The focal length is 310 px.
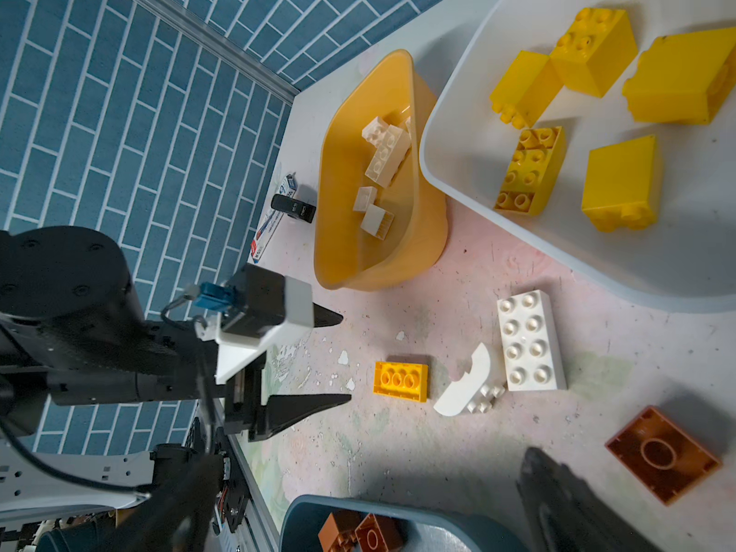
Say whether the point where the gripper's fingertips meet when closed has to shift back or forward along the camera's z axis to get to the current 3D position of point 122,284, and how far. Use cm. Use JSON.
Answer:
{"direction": "forward", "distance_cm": 5.5}

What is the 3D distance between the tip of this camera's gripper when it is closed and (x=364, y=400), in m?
0.27

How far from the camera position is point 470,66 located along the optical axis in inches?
10.79

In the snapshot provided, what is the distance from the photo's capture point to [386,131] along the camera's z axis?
401 mm

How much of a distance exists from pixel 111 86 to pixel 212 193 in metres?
0.25

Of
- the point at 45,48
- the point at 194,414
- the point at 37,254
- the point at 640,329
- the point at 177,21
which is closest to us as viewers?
the point at 37,254

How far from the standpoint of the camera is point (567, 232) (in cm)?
23.3

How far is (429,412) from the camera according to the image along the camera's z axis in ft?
0.93

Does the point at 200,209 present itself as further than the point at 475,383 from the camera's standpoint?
Yes

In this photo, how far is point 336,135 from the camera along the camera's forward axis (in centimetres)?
43.6

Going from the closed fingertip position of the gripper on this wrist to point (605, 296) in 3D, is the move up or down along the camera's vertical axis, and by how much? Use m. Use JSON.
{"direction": "up", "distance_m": 0.041}

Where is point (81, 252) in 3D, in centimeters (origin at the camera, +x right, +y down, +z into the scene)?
(-13.7, -1.0, 14.7)

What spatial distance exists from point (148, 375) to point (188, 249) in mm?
639

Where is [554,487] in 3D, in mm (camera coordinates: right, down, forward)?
(47, 50, 77)

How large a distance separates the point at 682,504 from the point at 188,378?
0.949 feet

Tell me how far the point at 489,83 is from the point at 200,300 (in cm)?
28.9

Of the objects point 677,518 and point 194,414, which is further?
point 194,414

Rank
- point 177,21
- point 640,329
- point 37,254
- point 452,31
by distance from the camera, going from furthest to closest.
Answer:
point 177,21 → point 452,31 → point 640,329 → point 37,254

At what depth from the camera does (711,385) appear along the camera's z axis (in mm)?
163

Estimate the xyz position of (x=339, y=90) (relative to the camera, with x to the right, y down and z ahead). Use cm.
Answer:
(-5.3, -32.6, 59.9)

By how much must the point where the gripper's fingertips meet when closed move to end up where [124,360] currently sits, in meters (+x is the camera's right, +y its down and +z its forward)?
(-0.133, -0.010, 0.077)

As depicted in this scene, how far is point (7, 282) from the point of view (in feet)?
0.42

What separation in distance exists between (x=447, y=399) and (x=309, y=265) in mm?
342

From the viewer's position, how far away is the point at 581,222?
8.95 inches

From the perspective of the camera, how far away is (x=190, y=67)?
0.69 m

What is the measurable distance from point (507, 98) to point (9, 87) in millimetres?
806

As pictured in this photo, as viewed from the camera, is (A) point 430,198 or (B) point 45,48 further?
(B) point 45,48
